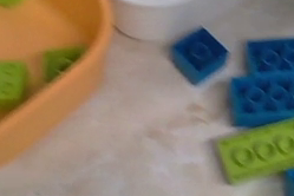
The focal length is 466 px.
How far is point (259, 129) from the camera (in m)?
0.325
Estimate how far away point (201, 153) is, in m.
0.331
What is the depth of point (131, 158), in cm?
32.9
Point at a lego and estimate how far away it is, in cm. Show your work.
Pixel: (268, 150)
Edges: (260, 126), (273, 174)
Size in the image = √((273 − 260)² + (174 − 126)²) = 50 px
Actual size ≈ 3.5 cm
Distance = focal length × actual size ÷ size in the image = 466 × 3.5 ÷ 50 = 32.6 cm
